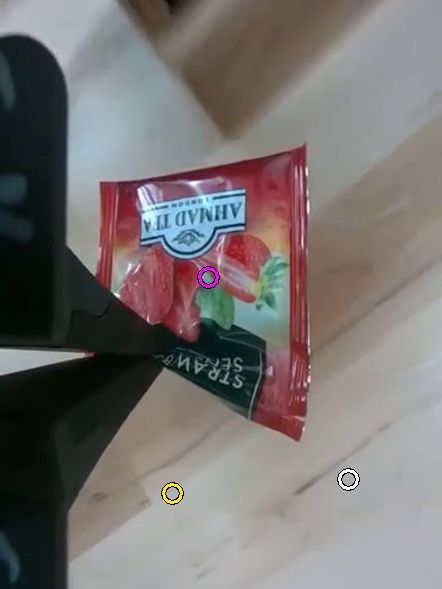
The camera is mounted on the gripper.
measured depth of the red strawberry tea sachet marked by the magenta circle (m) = 0.103
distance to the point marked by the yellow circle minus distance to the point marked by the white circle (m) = 0.020
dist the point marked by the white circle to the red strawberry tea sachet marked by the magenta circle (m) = 0.075
